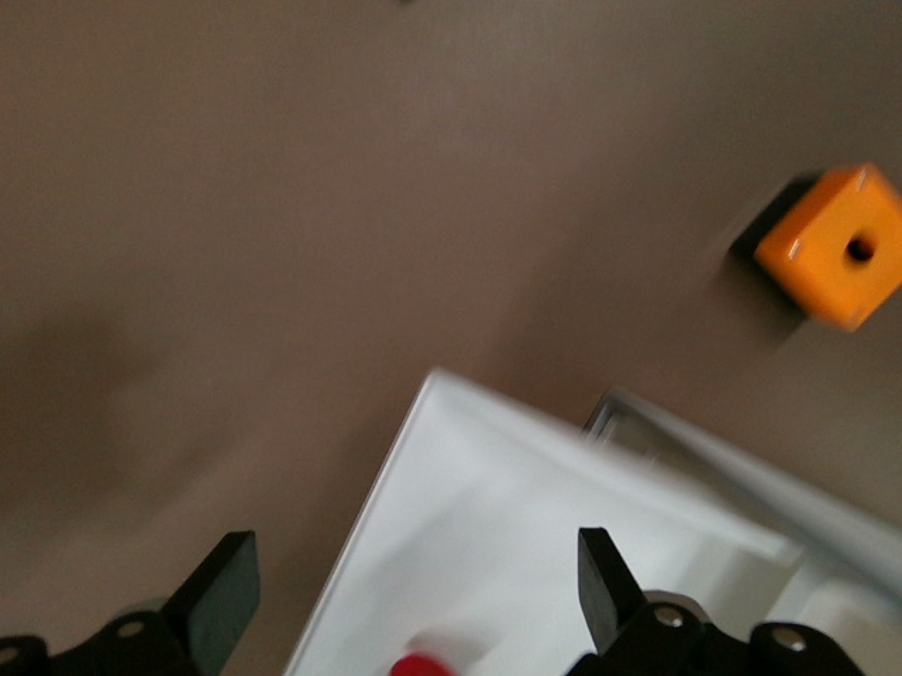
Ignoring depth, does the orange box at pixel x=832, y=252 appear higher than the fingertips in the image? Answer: yes
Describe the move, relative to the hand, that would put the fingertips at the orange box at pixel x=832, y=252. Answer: 258mm to the right, 94mm up, 197mm forward
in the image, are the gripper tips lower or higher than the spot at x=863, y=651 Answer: higher
